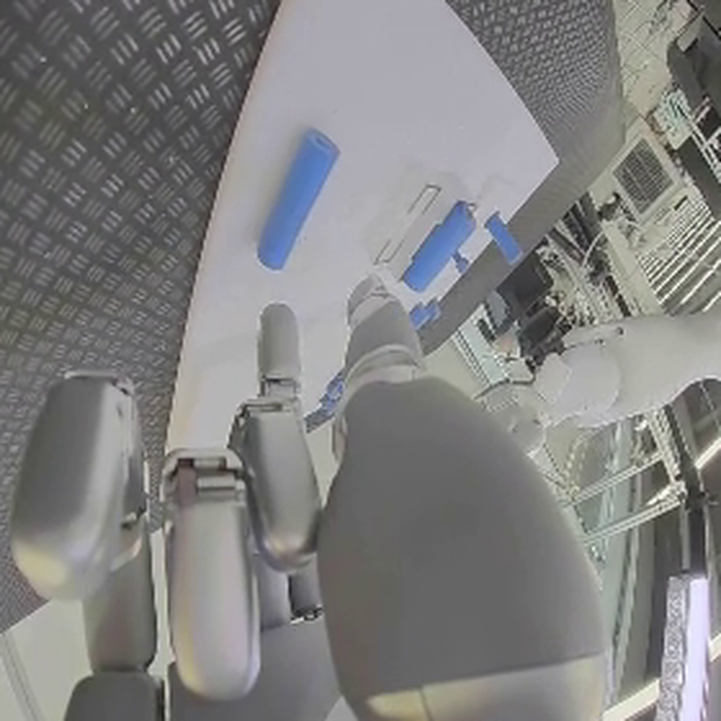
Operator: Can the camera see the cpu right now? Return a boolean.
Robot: False
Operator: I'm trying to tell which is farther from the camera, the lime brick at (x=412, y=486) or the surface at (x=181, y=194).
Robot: Not in this picture
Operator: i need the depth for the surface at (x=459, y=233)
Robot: 24.9 cm
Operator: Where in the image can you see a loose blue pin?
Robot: (x=297, y=199)
